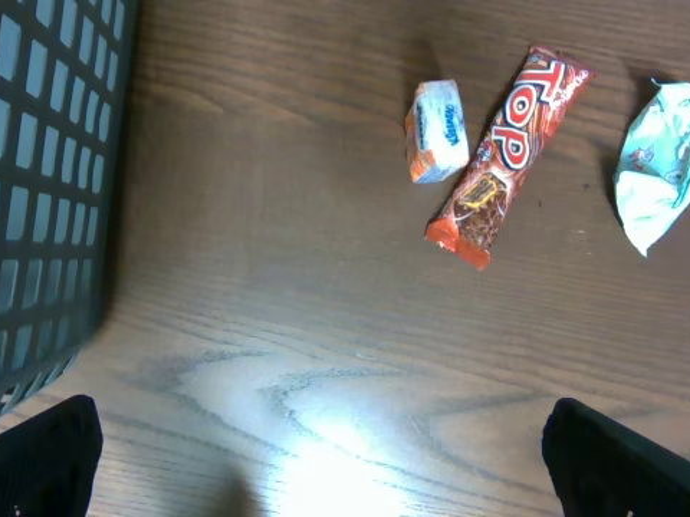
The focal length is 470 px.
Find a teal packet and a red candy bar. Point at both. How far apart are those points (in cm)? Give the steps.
Teal packet: at (674, 131), depth: about 31.8 cm
Red candy bar: at (552, 78), depth: about 33.9 cm
Gap across the image: about 8.6 cm
Depth gap = 33.9 - 31.8 = 2.1 cm
Straight-line distance = sqrt(gap across the image^2 + depth gap^2) = sqrt(8.6^2 + 2.1^2) = 8.9 cm
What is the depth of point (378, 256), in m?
0.36
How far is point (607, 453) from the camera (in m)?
0.07
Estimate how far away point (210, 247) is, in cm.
36.8
